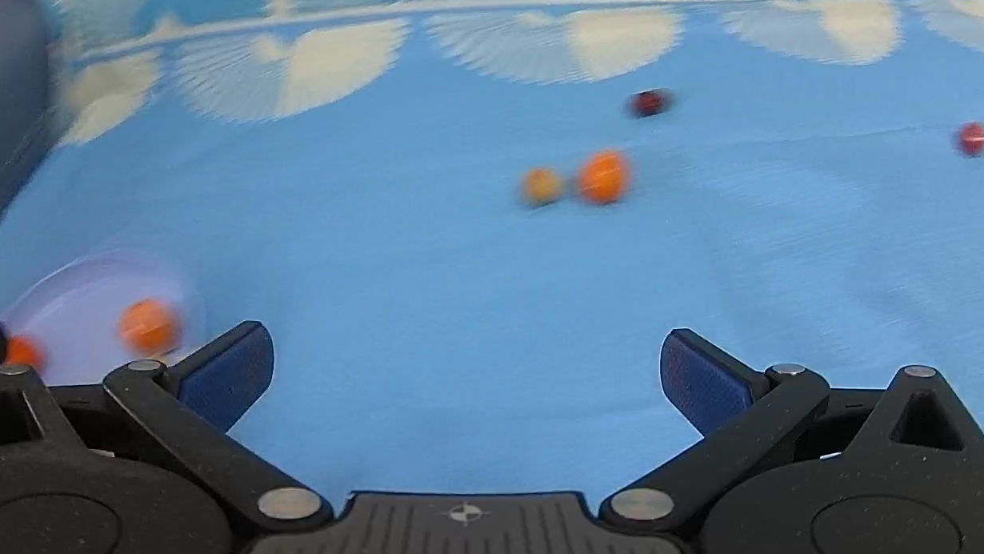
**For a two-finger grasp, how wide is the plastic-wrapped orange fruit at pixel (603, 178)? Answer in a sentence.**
In reality, the plastic-wrapped orange fruit at pixel (603, 178) is 0.04m wide.

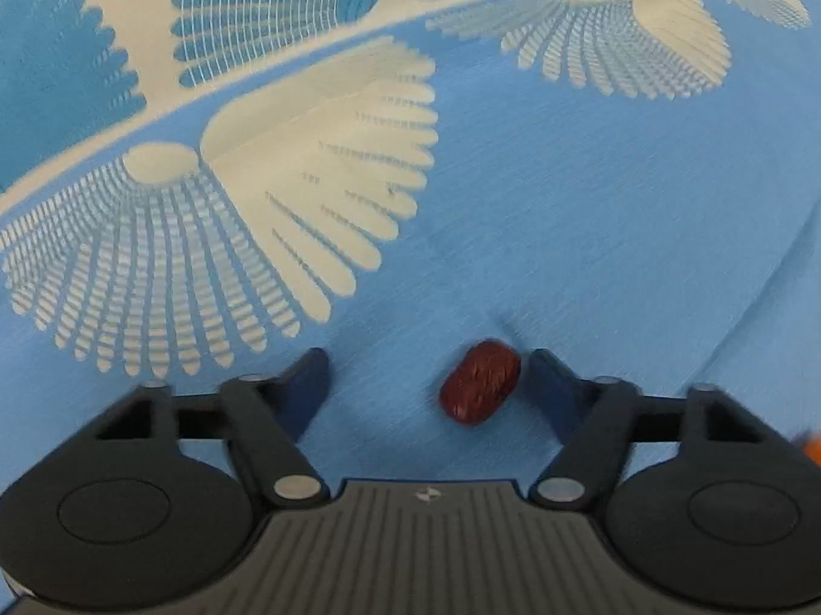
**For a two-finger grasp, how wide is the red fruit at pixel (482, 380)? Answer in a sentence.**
In reality, the red fruit at pixel (482, 380) is 0.02m wide.

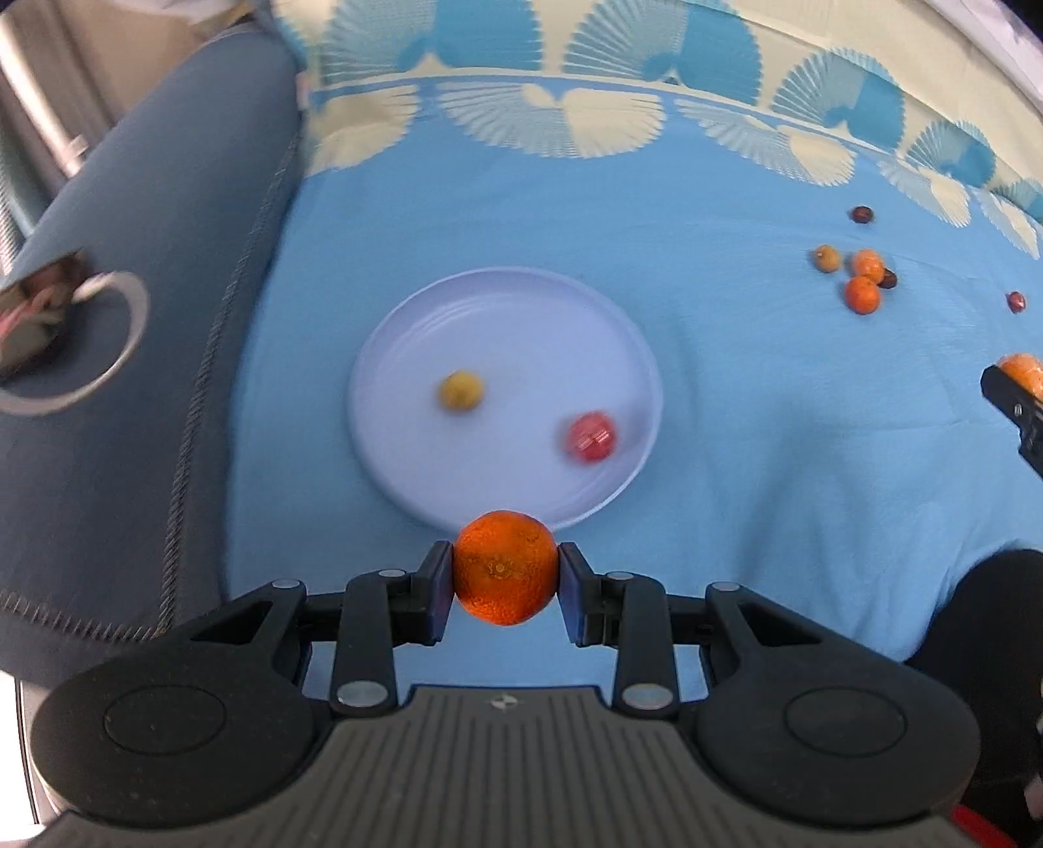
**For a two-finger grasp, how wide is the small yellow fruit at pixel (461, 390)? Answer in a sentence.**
In reality, the small yellow fruit at pixel (461, 390) is 0.03m wide.

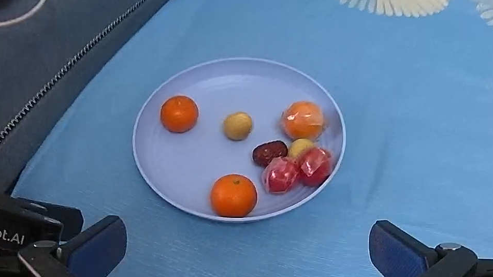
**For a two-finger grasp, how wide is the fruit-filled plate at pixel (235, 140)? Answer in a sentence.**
In reality, the fruit-filled plate at pixel (235, 140) is 0.20m wide.

